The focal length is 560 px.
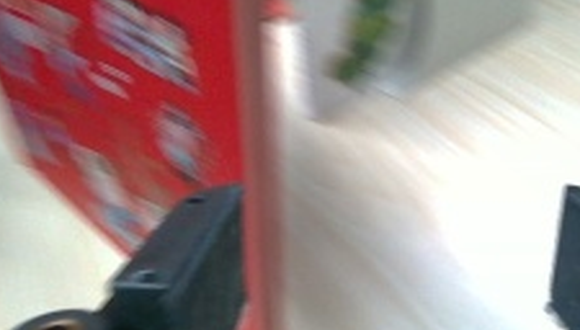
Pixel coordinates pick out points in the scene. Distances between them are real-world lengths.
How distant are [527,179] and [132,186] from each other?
0.667ft

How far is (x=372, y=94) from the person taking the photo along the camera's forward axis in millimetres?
378

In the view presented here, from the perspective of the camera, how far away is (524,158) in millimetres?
308

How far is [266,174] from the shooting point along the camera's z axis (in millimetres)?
171

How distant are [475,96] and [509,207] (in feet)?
0.326

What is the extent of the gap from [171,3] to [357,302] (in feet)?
0.533

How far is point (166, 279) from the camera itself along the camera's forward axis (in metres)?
0.071

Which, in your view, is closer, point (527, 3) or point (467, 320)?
point (467, 320)

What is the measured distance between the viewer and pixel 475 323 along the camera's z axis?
0.788 feet

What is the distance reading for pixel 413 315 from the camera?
0.249 m

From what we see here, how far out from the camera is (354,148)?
0.342 m

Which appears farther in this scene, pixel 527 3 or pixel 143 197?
pixel 527 3

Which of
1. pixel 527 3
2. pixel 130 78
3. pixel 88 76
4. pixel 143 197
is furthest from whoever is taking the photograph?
pixel 527 3

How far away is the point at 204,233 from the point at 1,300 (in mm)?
270

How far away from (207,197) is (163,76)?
96 mm

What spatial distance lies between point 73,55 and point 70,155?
87 millimetres

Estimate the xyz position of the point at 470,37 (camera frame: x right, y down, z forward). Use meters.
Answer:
(0.128, -0.091, 0.389)

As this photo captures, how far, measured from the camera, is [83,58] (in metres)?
0.224

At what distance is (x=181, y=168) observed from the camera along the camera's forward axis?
205 mm

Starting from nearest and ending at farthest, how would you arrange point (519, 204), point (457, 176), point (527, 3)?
1. point (519, 204)
2. point (457, 176)
3. point (527, 3)

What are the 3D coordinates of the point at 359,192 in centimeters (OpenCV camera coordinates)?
(4.0, 1.5, 31.3)

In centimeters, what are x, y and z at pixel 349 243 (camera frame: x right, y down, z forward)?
(3.1, 4.1, 28.7)
